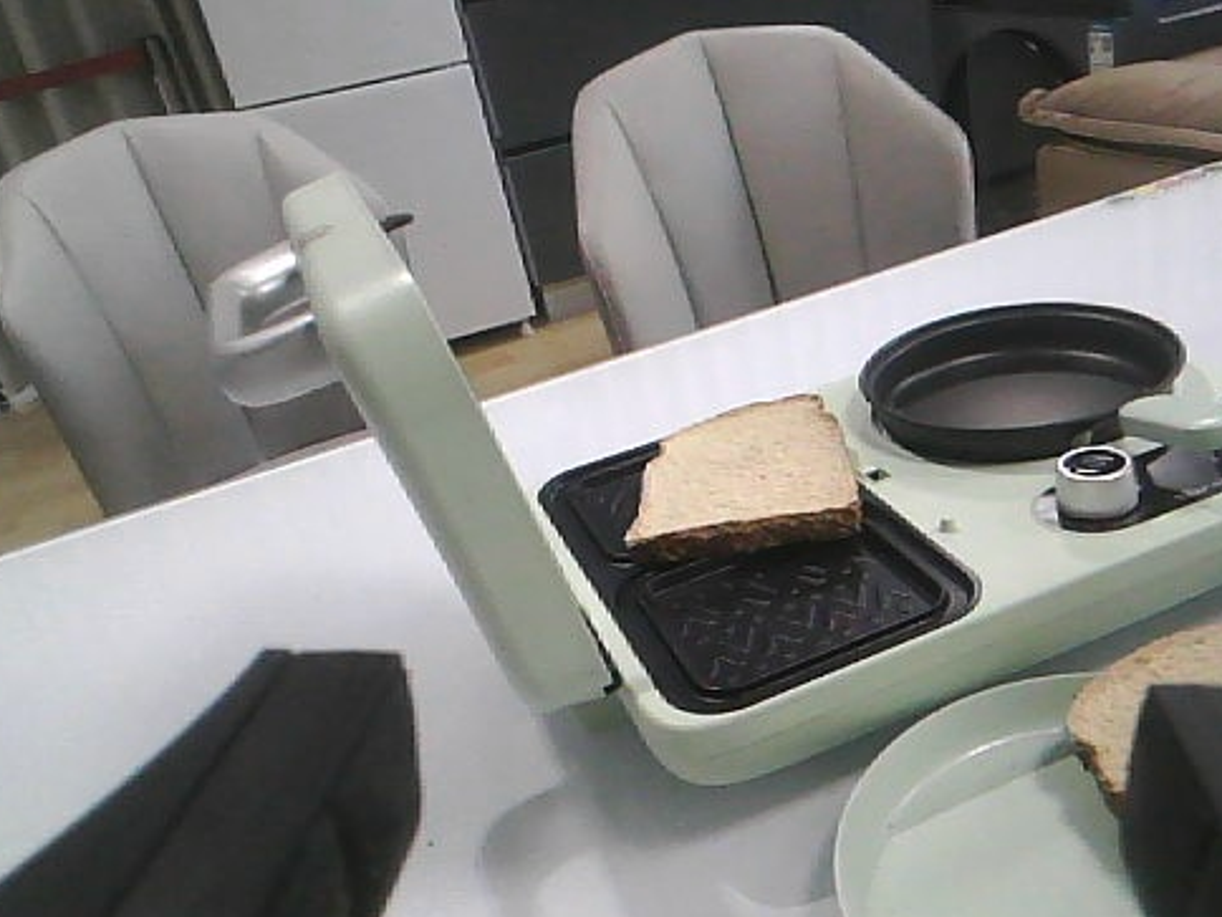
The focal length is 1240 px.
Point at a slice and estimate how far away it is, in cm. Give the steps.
Pixel: (751, 478)
Endpoints: (642, 493), (849, 461)
Apparent size = √((849 − 642)² + (493 − 461)²) = 209 px
Real size ≈ 10.1 cm
Depth = focal length × real size / apparent size = 1240 × 10.1 / 209 = 59.9 cm
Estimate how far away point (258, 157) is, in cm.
164.7
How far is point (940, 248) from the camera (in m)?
1.473
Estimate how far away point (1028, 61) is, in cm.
226.6
